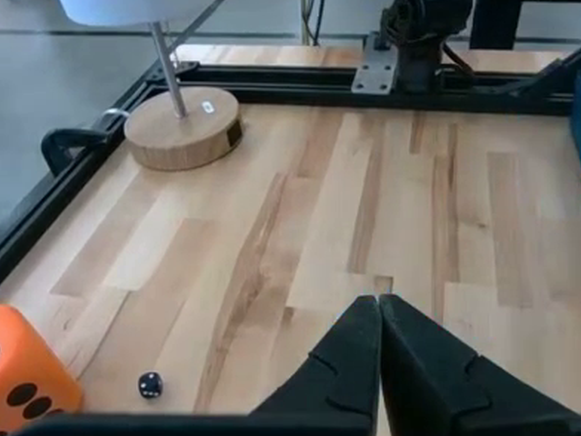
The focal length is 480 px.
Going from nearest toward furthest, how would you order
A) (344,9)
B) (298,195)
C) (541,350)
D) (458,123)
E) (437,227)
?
(541,350)
(437,227)
(298,195)
(458,123)
(344,9)

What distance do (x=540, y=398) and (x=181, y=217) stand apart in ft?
1.56

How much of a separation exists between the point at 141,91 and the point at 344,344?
2.228 ft

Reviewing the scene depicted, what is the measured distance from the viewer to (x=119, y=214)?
52.6 cm

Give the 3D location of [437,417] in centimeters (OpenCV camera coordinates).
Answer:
(2.0, 2.7, 6.3)

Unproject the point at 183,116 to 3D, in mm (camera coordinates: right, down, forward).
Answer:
(-128, -122, 596)

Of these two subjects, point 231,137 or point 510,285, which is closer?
point 510,285

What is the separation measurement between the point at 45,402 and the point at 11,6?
4650 millimetres

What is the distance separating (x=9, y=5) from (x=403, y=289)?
15.548ft

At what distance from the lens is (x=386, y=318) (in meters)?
0.09

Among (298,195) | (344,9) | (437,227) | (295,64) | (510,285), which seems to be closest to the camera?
(510,285)

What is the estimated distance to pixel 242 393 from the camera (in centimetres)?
35.6

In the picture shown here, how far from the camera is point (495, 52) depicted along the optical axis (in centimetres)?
69.1

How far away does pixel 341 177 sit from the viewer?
0.53 meters

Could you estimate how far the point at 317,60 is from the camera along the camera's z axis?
2.372 feet

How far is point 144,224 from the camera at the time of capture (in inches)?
20.04

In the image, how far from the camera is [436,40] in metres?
0.56

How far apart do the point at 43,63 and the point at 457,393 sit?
3649 millimetres

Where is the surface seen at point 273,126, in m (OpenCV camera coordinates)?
(-0.020, -0.115, 0.616)

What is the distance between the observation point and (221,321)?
1.334ft

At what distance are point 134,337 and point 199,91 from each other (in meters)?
0.35

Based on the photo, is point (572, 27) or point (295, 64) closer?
point (295, 64)

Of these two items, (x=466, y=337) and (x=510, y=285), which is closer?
(x=466, y=337)
